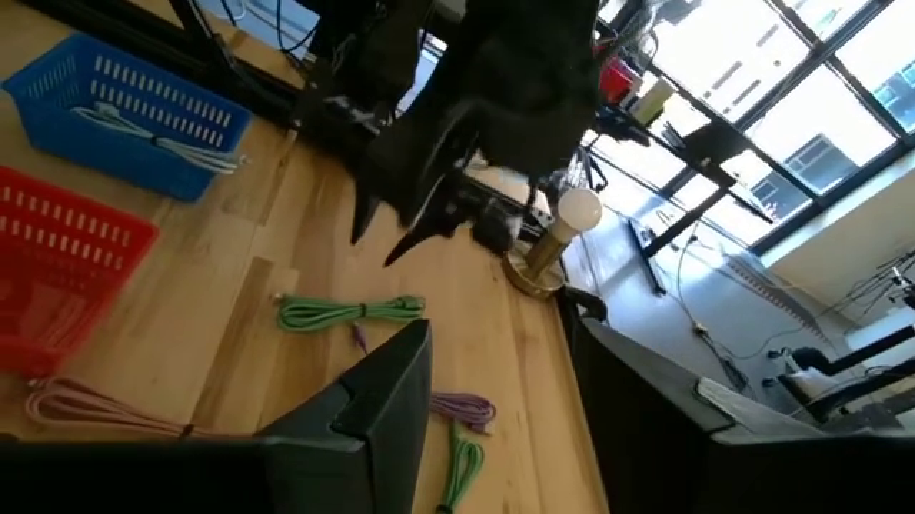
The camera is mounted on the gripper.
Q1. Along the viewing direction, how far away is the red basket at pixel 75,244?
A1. around 0.331 m

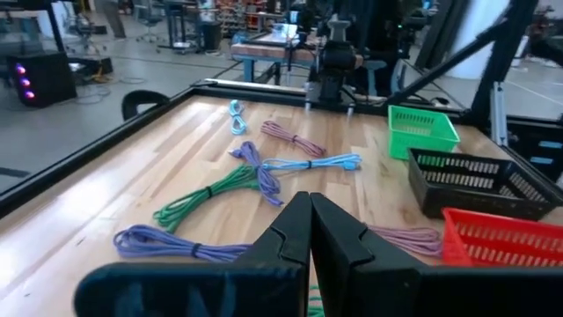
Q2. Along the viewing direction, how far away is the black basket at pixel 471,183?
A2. around 0.451 m

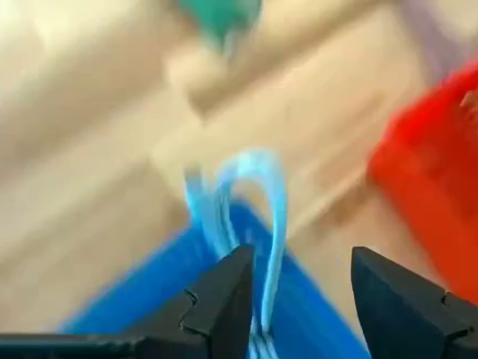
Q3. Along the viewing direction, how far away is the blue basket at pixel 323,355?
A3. around 0.196 m

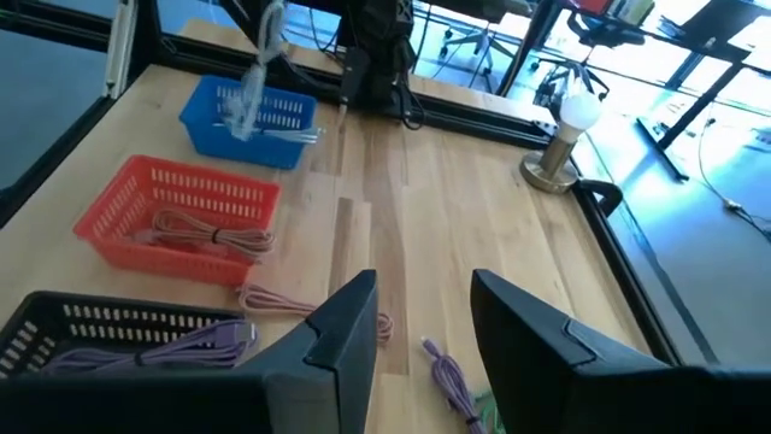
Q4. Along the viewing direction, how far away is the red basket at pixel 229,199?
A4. around 0.437 m

